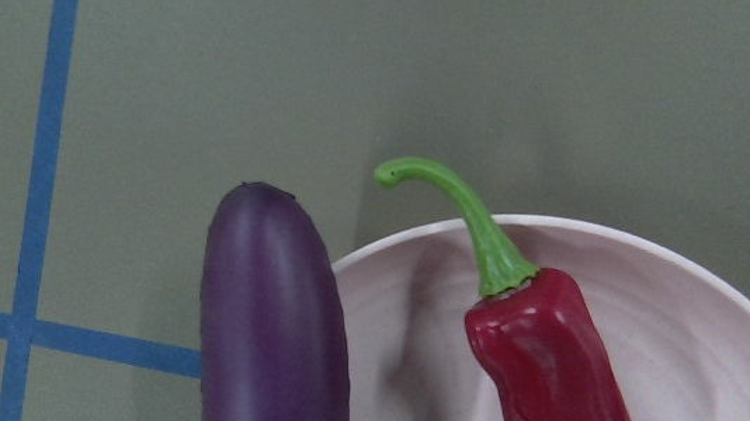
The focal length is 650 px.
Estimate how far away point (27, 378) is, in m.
0.252
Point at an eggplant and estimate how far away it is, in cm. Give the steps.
Pixel: (273, 334)
Edge pixels: (202, 397), (349, 409)
Size in pixels = sqrt((349 - 202)^2 + (409 - 397)^2) = 147 px
True size ≈ 3.6 cm
Depth = focal length * true size / size in pixels = 650 * 3.6 / 147 = 15.9 cm
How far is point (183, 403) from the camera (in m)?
0.241
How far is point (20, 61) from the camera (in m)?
0.251
